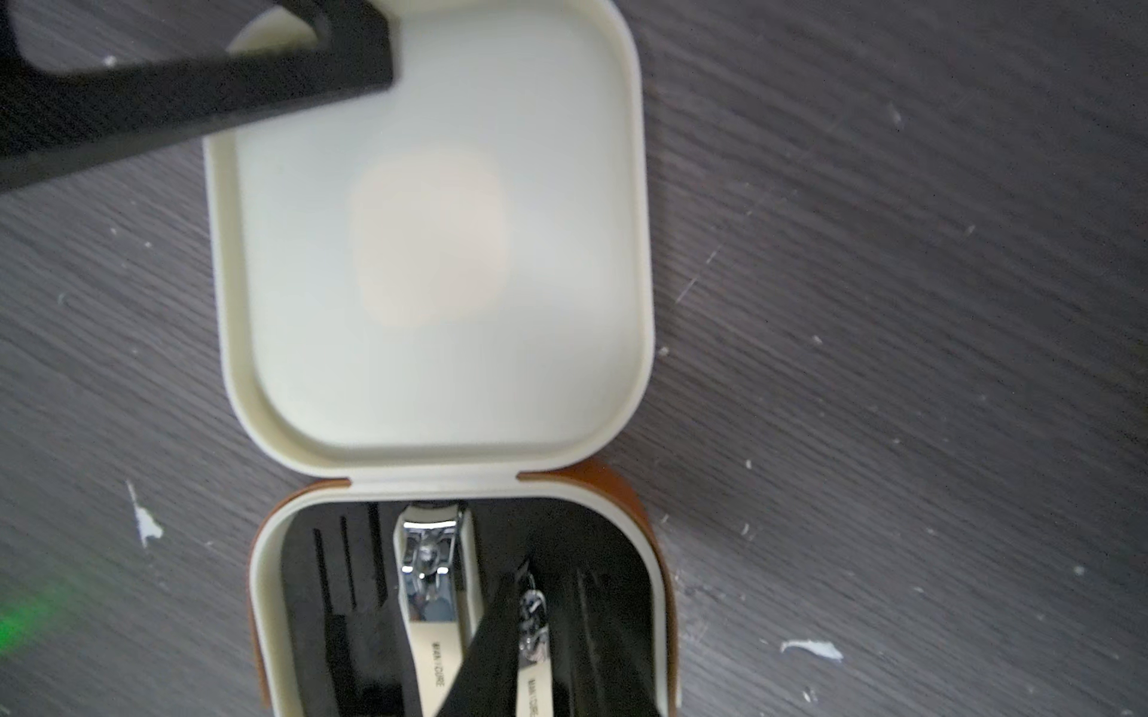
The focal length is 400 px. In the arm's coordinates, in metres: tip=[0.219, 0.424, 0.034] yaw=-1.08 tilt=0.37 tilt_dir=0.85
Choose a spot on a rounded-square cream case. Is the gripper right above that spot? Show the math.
Rounded-square cream case: pixel (267, 590)
Spot straight below the gripper: (563, 589)
Offset right in the picture ≈ -0.073 m
Offset up in the picture ≈ -0.004 m
Picture right, in the arm's axes = (cos(yaw), sin(yaw)) = (cos(-1.08), sin(-1.08)) = (0.471, -0.882)
Picture up, in the arm's axes = (-sin(yaw), cos(yaw)) = (0.882, 0.471)
Move = offset right × picture right + offset up × picture up = -0.073 × (0.471, -0.882) + (-0.004) × (0.882, 0.471) = (-0.038, 0.063) m
Target = tip + move = (0.219, 0.424) + (-0.038, 0.063) = (0.181, 0.487) m
Length of the move = √((-0.038)² + 0.063²) = 0.074 m
Lined up (within 0.02 m)? 0.074 ≥ 0.02, so no
